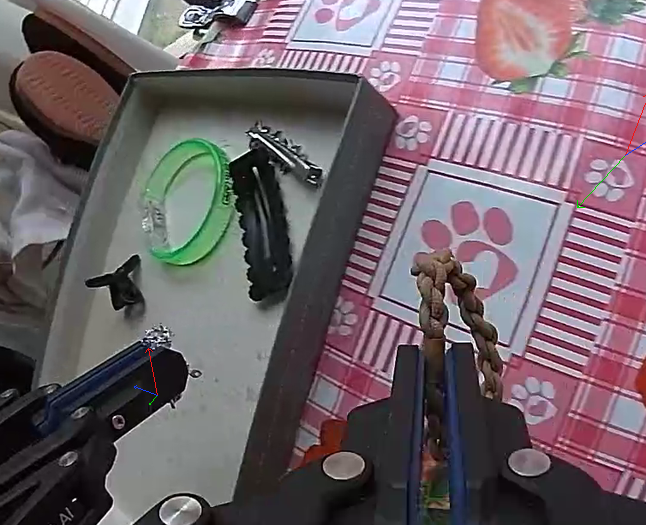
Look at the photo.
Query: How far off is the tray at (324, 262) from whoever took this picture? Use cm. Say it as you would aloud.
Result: twenty-three centimetres
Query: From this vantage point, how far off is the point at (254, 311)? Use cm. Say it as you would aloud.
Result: twenty-seven centimetres
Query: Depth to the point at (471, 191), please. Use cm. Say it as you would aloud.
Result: twenty-two centimetres
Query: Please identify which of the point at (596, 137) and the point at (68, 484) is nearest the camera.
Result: the point at (68, 484)
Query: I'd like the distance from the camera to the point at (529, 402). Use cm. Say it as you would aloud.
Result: nineteen centimetres
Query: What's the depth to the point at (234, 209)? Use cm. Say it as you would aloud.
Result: twenty-nine centimetres
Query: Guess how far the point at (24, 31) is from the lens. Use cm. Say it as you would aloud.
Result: fifty-eight centimetres
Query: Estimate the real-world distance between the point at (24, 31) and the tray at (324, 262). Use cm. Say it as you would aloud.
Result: sixty-two centimetres
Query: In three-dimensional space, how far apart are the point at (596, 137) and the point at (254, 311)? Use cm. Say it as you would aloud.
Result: eighteen centimetres
